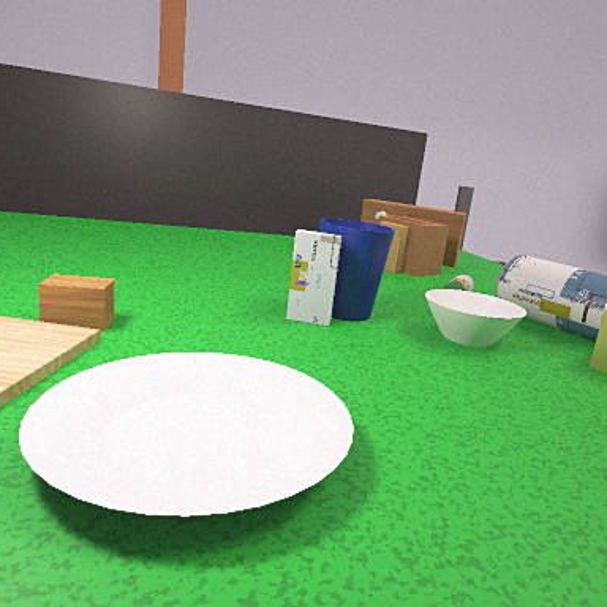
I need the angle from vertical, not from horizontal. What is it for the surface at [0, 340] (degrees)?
90°.
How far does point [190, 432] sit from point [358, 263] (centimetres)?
23.8 cm.
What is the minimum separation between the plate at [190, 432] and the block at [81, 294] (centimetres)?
8.6 cm.
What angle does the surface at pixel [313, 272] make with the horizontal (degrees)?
90°.
